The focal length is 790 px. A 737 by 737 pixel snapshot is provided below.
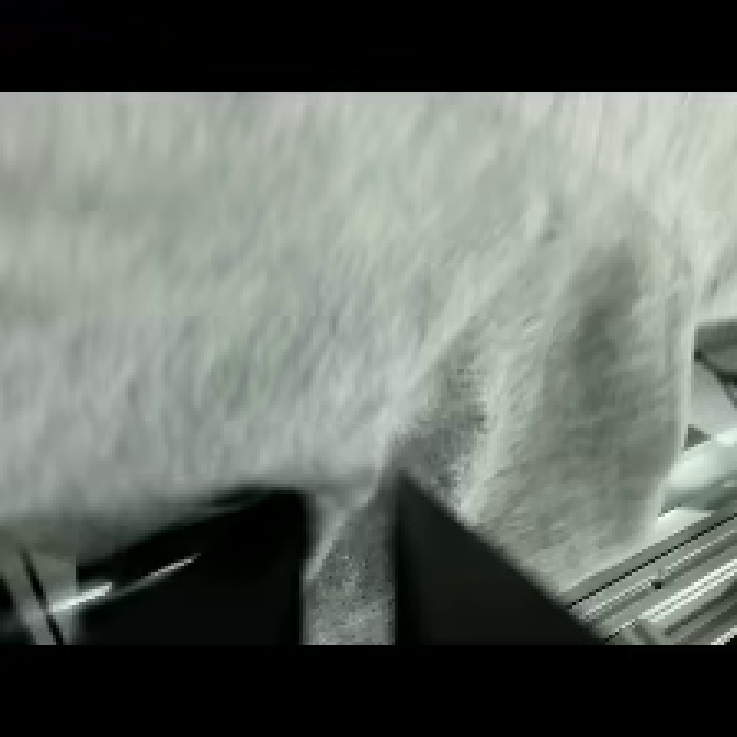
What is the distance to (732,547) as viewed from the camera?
0.407 metres

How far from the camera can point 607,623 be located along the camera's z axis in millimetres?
361

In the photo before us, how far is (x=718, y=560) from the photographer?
401mm

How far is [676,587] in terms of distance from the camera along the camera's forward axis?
0.384m

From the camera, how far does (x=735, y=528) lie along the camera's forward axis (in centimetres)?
40.6
